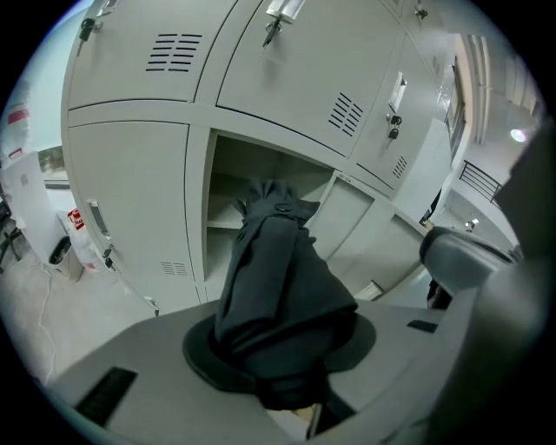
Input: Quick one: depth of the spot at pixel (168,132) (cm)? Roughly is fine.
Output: Maybe 13cm.
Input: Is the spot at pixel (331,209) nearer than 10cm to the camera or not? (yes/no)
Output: No.
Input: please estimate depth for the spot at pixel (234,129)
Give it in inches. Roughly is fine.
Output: It's roughly 6in from the lens.
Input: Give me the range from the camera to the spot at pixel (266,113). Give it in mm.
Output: About 157mm.
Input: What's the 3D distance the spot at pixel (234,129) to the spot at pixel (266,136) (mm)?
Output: ~47mm
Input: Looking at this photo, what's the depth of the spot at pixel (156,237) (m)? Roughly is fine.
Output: The spot at pixel (156,237) sits about 0.22m away.
